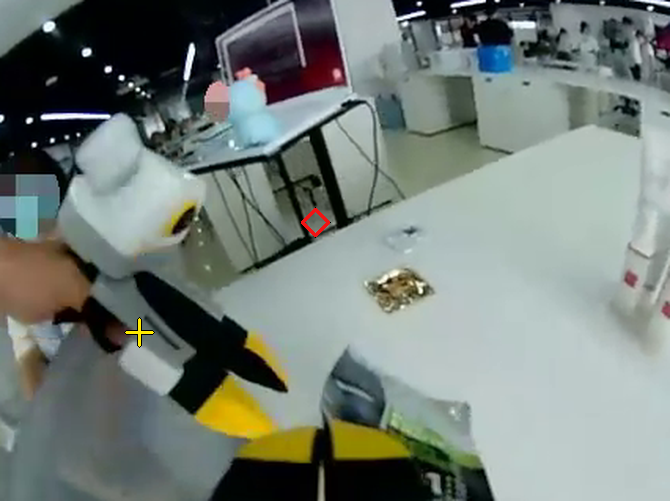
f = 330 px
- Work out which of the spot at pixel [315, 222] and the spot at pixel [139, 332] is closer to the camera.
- the spot at pixel [139, 332]
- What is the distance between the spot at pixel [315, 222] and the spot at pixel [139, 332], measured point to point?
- 2.032 metres
